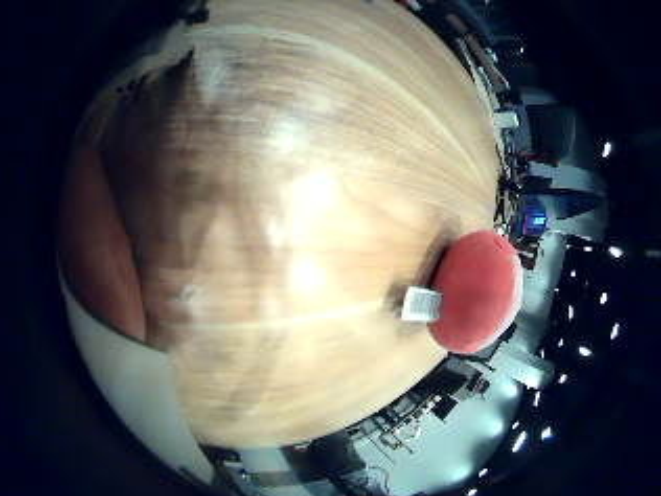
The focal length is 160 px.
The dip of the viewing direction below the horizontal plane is 60°.
